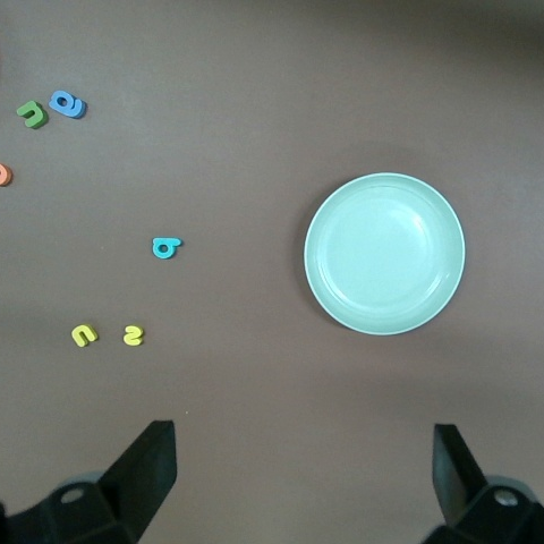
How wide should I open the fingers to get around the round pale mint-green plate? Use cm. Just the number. 19.6
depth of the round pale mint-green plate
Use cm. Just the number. 55.1
